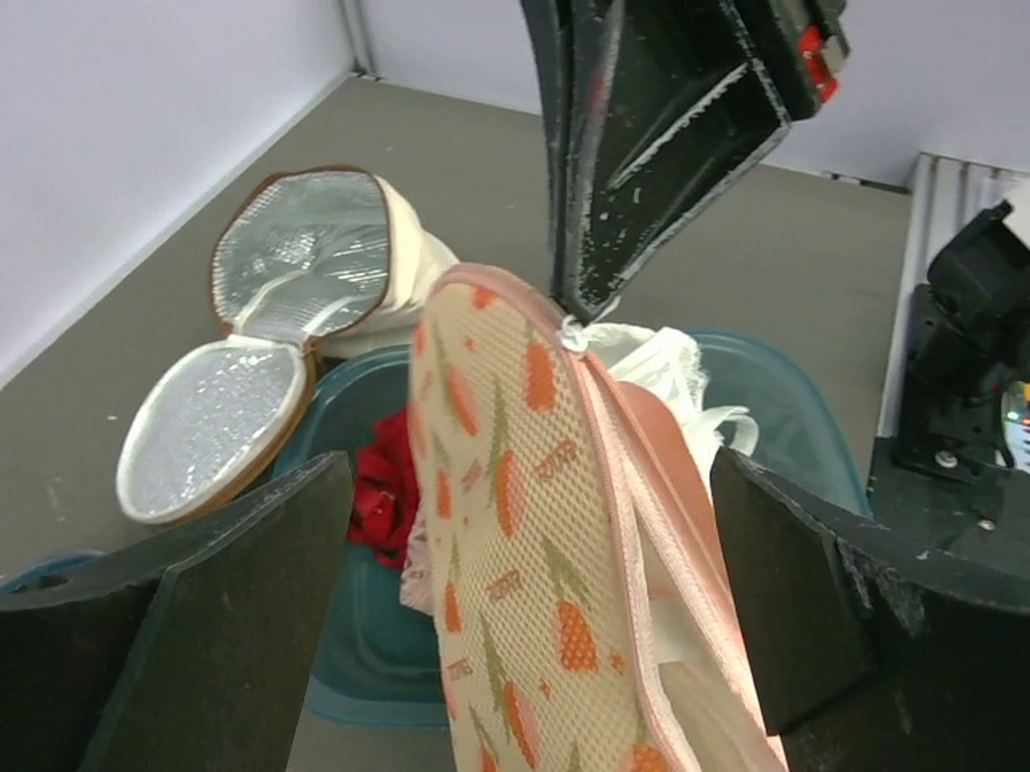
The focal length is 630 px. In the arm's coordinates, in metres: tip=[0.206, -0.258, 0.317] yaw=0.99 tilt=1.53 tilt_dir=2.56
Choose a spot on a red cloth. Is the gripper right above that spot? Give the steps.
Red cloth: pixel (383, 486)
Going straight down, the gripper lands at: (539, 561)
Offset right in the image: about -0.119 m
Offset up in the image: about 0.139 m
Image right, in the arm's axes = (cos(yaw), sin(yaw)) = (cos(0.99), sin(0.99)) = (0.549, 0.836)
Image up, in the arm's axes = (-sin(yaw), cos(yaw)) = (-0.836, 0.549)
Move = offset right * image right + offset up * image up = -0.119 * (0.549, 0.836) + 0.139 * (-0.836, 0.549) = (-0.182, -0.023) m
Goal = tip + move = (0.206, -0.258) + (-0.182, -0.023) = (0.024, -0.281) m
Length of the move = sqrt((-0.182)^2 + (-0.023)^2) = 0.183 m
Lined up (within 0.02 m)? 0.183 >= 0.02, so no
